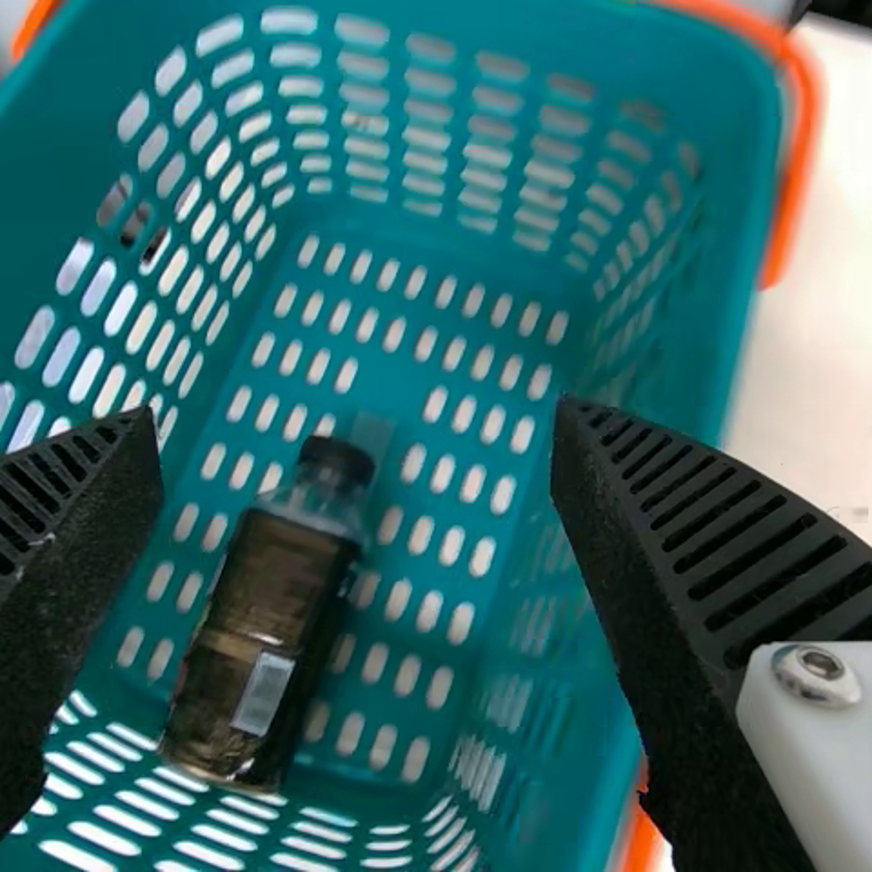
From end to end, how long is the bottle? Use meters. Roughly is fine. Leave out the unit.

0.16

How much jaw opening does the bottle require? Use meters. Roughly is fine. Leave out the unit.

0.06

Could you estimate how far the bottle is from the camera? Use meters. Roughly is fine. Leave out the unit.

0.32

